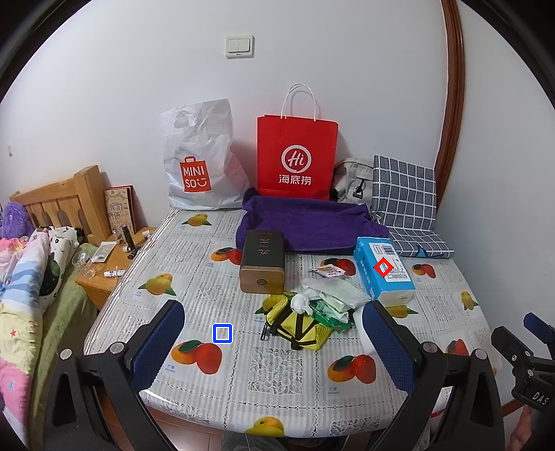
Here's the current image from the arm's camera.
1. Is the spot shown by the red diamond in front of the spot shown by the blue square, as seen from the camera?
No.
